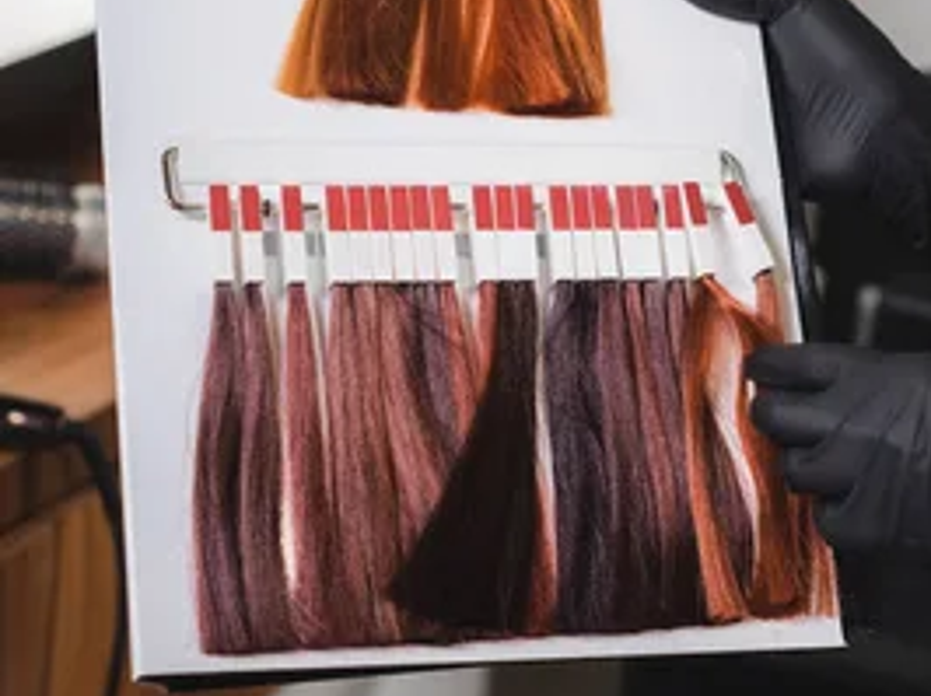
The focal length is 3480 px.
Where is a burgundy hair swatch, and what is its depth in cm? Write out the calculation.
Position in the image: (218, 487)
Endpoints: (218, 655), (222, 285)
Size in the image = sqrt((222 - 218)**2 + (655 - 285)**2) = 370 px
Real size ~ 13.0 cm
Distance from the camera = focal length * real size / size in the image = 3480 * 13.0 / 370 = 122.3 cm
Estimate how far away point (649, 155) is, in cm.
130.3
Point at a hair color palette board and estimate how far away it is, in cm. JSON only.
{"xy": [432, 138], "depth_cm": 128.4}
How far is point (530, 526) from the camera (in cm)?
125.6
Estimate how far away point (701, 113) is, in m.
1.319
